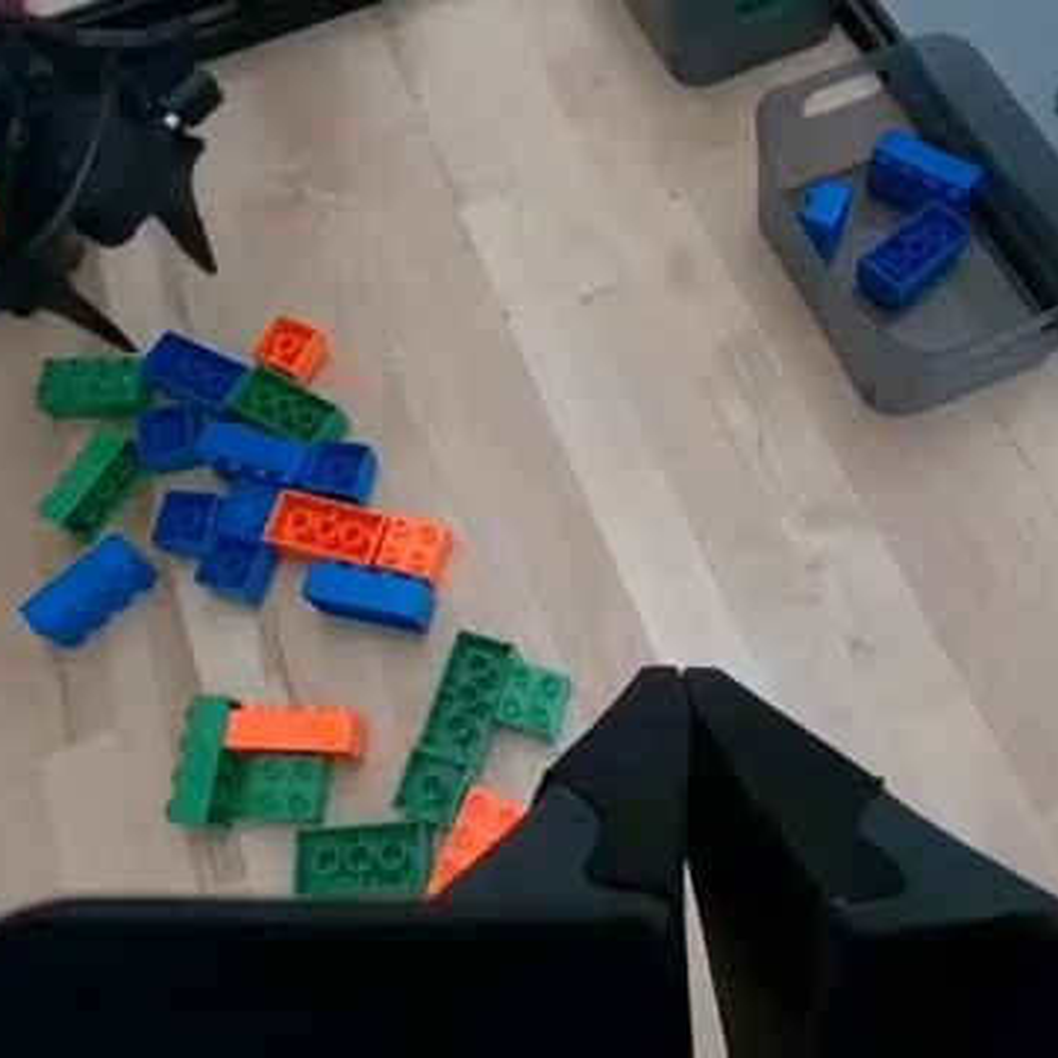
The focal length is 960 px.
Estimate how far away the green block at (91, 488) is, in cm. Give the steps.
True size ≈ 6.2 cm
Edges: (62, 526), (131, 439)
Size in the image = √((131 - 62)² + (526 - 439)²) = 111 px
Distance = focal length · true size / size in the image = 960 · 6.2 / 111 = 53.6 cm
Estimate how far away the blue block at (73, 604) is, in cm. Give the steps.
True size ≈ 6.3 cm
Edges: (38, 633), (137, 554)
Size in the image = √((137 - 38)² + (633 - 554)²) = 127 px
Distance = focal length · true size / size in the image = 960 · 6.3 / 127 = 47.6 cm
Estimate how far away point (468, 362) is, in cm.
58.4
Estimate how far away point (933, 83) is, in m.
0.576
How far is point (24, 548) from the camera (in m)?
0.555
